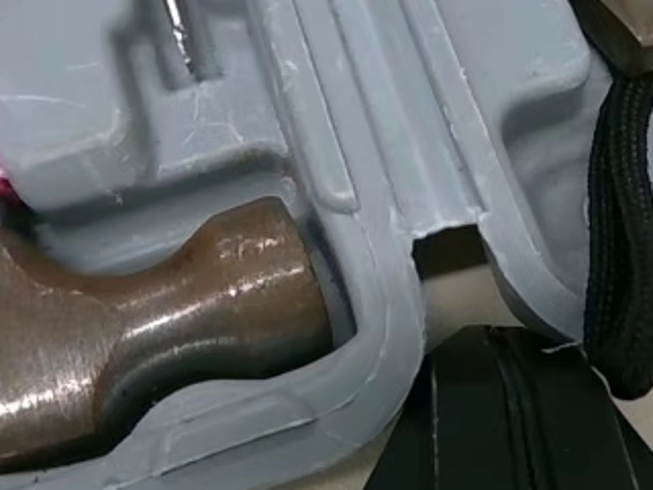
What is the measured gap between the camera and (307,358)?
0.09 meters

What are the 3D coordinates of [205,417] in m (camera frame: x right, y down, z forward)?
(-0.013, 0.018, 0.087)

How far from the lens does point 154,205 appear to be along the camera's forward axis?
0.335ft

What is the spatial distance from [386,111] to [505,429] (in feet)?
0.13

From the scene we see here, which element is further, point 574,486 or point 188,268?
point 188,268

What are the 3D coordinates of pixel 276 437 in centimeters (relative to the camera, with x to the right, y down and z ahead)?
(-0.5, 2.0, 8.4)

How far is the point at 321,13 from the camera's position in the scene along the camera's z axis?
9.9 centimetres

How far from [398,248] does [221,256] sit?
0.063 feet

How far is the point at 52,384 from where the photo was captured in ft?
0.28

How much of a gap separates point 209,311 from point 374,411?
0.81 inches

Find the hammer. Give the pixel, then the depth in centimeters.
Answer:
(82, 354), 8.7 centimeters

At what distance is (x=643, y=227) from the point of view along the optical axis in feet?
0.28

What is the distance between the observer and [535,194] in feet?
0.32

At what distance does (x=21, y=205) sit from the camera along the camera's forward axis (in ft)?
0.33

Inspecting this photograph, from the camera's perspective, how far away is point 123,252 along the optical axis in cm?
10.4

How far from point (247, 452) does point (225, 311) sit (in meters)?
0.01
